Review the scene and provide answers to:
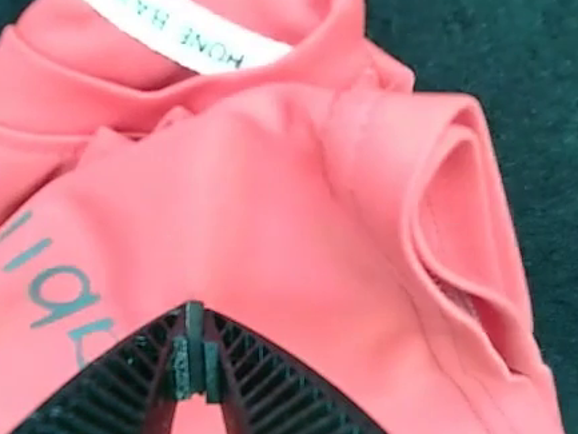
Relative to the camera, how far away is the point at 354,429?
9.3 centimetres

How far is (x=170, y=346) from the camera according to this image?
116 mm

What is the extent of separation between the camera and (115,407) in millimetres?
95

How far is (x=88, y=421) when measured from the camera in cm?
9.2

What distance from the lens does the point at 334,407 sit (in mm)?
97

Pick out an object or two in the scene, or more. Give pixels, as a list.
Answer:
- shirt [282, 194]
- collar label [176, 24]

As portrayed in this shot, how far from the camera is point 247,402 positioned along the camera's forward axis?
0.10 metres

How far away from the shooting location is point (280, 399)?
0.326 feet

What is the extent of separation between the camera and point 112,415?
0.307ft

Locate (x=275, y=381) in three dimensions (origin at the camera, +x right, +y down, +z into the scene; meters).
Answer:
(-0.002, 0.028, 0.104)
